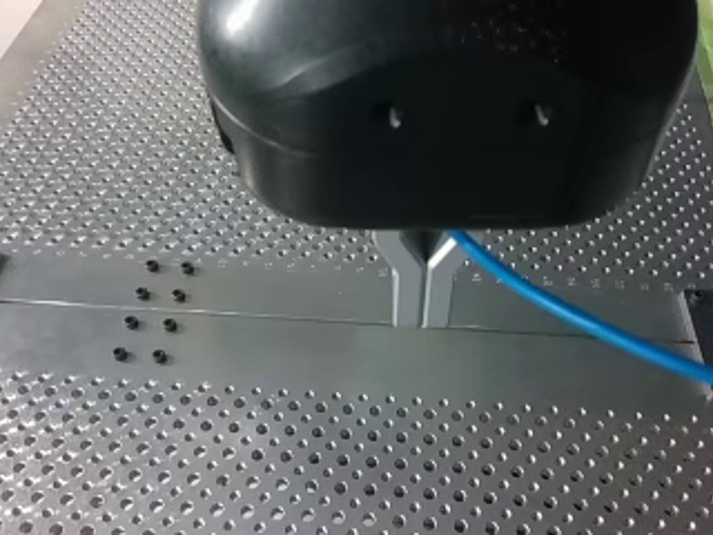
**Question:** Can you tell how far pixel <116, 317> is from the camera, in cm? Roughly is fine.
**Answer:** 55 centimeters.

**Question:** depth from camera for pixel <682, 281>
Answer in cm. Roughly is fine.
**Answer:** 57 centimeters.

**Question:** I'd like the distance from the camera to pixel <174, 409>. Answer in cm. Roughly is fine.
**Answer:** 50 centimeters.

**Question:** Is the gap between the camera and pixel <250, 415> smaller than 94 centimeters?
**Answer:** Yes.

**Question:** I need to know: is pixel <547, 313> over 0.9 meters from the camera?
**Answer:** No.

